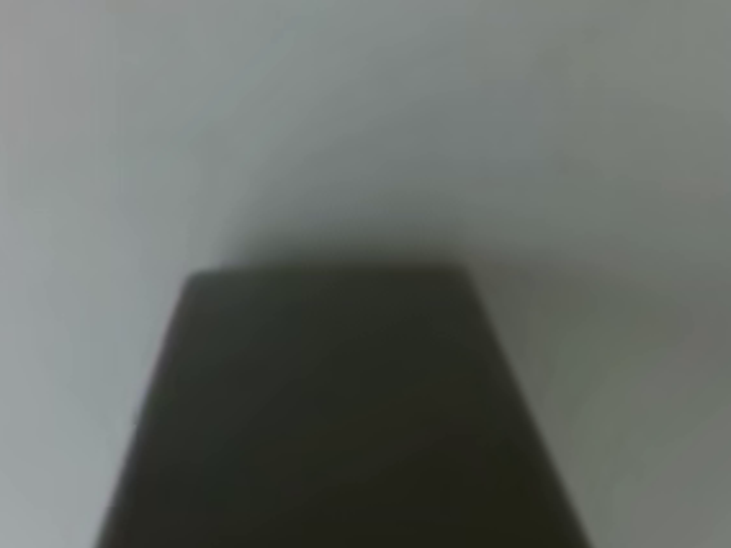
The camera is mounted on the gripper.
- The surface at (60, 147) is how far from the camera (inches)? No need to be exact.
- 7 inches.
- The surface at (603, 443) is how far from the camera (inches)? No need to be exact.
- 7 inches.
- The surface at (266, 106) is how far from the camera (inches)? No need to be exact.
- 7 inches.
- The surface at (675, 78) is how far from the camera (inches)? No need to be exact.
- 7 inches.
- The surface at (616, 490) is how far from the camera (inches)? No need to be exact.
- 7 inches.
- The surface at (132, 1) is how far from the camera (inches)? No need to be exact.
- 7 inches.
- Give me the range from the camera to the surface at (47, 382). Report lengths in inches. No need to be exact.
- 7 inches.
